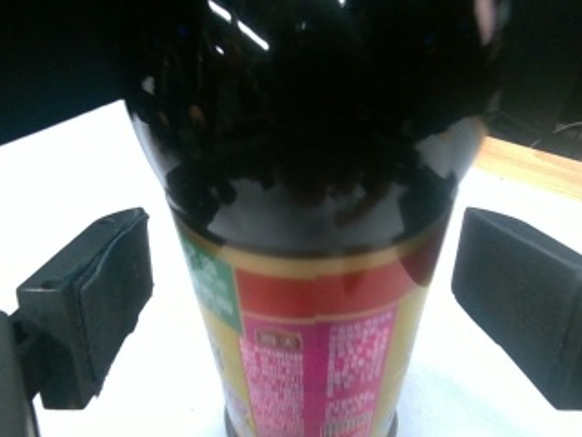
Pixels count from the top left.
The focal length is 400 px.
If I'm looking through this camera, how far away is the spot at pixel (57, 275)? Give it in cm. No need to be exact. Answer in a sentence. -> The distance from the camera to the spot at pixel (57, 275) is 7 centimetres.
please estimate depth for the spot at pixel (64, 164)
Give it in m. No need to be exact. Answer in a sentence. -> The distance from the camera to the spot at pixel (64, 164) is 0.34 metres.
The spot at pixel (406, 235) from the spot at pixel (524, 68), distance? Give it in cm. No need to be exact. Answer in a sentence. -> The distance of the spot at pixel (406, 235) from the spot at pixel (524, 68) is about 176 centimetres.
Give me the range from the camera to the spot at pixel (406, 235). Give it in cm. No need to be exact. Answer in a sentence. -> In this image, the depth of the spot at pixel (406, 235) is roughly 7 centimetres.
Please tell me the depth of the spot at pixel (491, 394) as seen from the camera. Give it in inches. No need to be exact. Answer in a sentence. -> The spot at pixel (491, 394) sits 7 inches from the camera.
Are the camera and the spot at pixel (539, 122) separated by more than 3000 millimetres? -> no
